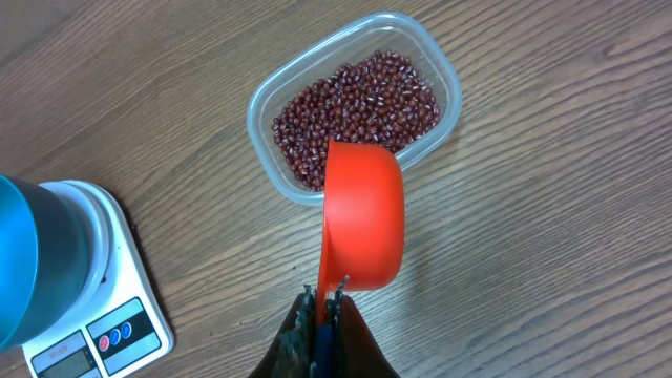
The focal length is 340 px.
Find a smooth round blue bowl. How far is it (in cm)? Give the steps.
Position in the image: (43, 235)
Endpoints: (44, 189), (44, 330)
Apparent span = 330 - 189 = 141 px
True span ≈ 12.0 cm
Distance = focal length · true span / apparent span = 340 · 12.0 / 141 = 28.9 cm
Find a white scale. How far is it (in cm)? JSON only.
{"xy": [110, 336], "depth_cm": 33.4}
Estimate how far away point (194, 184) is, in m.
0.360
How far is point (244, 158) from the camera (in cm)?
35.2
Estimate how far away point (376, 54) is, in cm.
29.3
